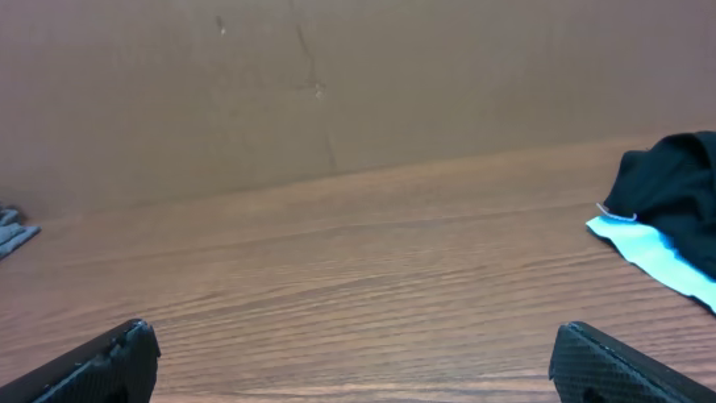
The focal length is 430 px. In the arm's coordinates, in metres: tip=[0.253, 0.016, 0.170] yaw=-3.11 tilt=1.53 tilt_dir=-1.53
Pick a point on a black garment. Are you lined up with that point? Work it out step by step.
Black garment: at (692, 196)
Going straight down, the gripper lands: below the picture
Error right in the picture ≈ 0.258 m
Error up in the picture ≈ 0.243 m
Picture right, in the arm's axes = (cos(yaw), sin(yaw)) = (cos(-3.11), sin(-3.11)) = (-1.000, -0.032)
Picture up, in the arm's axes = (-sin(yaw), cos(yaw)) = (0.032, -1.000)
Move = error right × picture right + error up × picture up = 0.258 × (-1.000, -0.032) + 0.243 × (0.032, -1.000) = (-0.250, -0.251) m
New position = tip + move = (0.253, 0.016) + (-0.250, -0.251) = (0.003, -0.235) m
Distance to move = √((-0.250)² + (-0.251)²) = 0.354 m
Lined up (within 0.02 m)? 0.354 ≥ 0.02, so no
